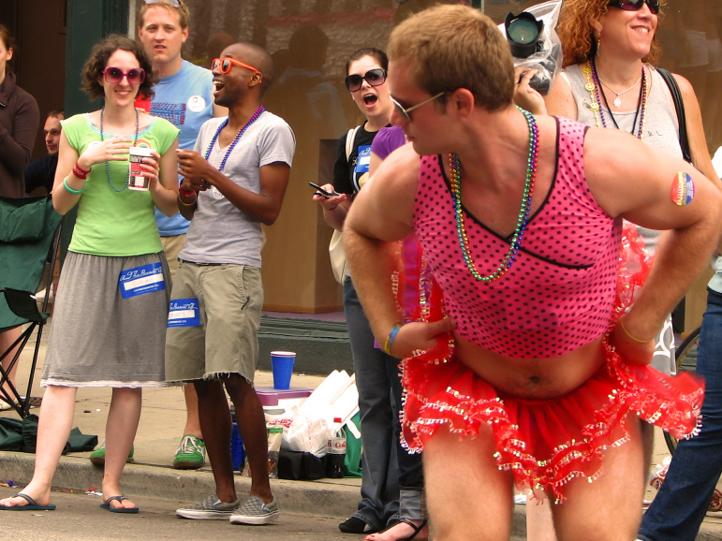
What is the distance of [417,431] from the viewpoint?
653 centimetres

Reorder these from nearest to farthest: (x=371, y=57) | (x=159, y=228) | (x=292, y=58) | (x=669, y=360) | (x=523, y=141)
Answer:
(x=523, y=141), (x=669, y=360), (x=371, y=57), (x=159, y=228), (x=292, y=58)

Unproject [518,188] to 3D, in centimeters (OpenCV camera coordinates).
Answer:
(38, -20, 606)

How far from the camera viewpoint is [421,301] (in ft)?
22.2

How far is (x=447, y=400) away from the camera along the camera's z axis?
6.42 meters

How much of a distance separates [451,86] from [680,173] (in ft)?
2.33

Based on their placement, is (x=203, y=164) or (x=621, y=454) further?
(x=203, y=164)

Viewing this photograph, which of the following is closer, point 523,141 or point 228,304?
point 523,141

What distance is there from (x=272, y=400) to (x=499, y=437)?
314 inches

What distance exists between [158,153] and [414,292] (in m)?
5.24

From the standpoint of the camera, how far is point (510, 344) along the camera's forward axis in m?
6.37

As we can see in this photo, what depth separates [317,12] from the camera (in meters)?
19.6

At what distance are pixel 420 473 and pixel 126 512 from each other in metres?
1.70

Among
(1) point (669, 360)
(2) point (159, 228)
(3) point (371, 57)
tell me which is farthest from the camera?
(2) point (159, 228)

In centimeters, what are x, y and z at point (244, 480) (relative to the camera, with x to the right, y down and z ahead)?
(-60, 108, 1290)

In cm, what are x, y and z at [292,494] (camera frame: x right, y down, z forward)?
(-34, 113, 1261)

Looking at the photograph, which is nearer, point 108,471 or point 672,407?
point 672,407

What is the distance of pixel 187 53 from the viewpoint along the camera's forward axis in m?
20.2

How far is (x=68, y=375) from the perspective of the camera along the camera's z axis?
11772 millimetres

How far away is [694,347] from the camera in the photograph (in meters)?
16.4

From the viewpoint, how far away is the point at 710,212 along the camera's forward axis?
627 cm

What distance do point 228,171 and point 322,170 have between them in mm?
8264

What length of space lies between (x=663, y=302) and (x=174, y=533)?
16.8ft
